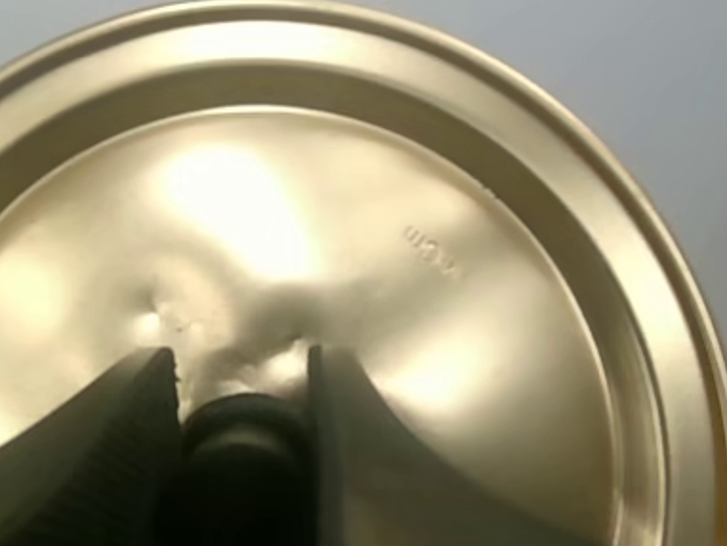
line length pixel (x=666, y=212) to pixel (x=458, y=4) (mm): 202
distance pixel (x=205, y=497) to pixel (x=718, y=104) (mm): 455
line length pixel (x=600, y=111) to pixel (x=676, y=117) (mm): 57
further back: pixel (x=458, y=4) or pixel (x=718, y=104): pixel (x=718, y=104)
measured depth of pixel (x=600, y=111) (mm): 444
farther target (pixel (x=205, y=497), pixel (x=666, y=212)): pixel (x=666, y=212)
